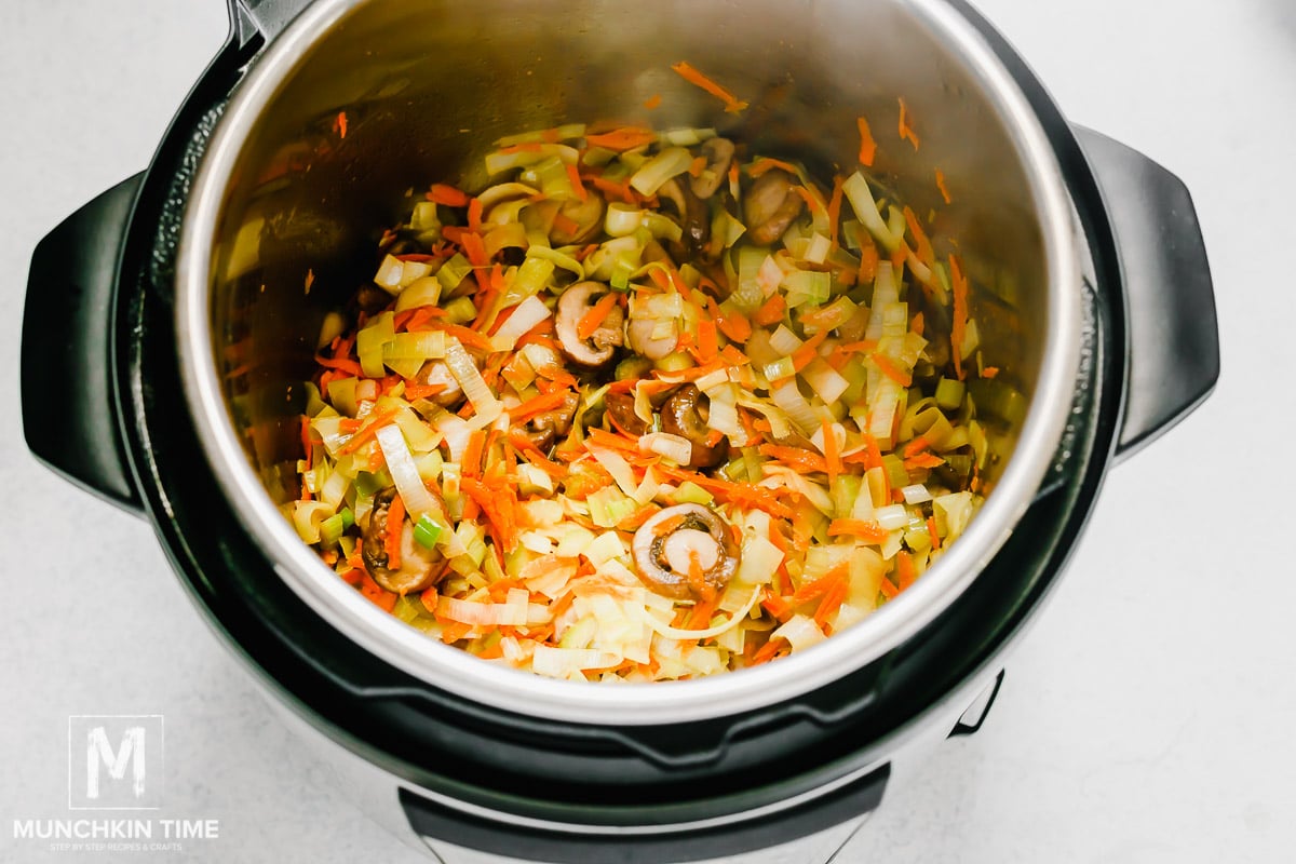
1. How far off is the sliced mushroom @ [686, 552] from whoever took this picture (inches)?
It's 18.3 in away.
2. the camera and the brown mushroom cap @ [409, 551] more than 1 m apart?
nope
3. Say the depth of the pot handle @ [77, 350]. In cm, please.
Approximately 39.7 cm.
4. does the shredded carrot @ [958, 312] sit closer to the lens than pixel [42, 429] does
nope
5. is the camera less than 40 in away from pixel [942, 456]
yep
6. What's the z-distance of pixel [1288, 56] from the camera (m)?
Approximately 0.622 m.
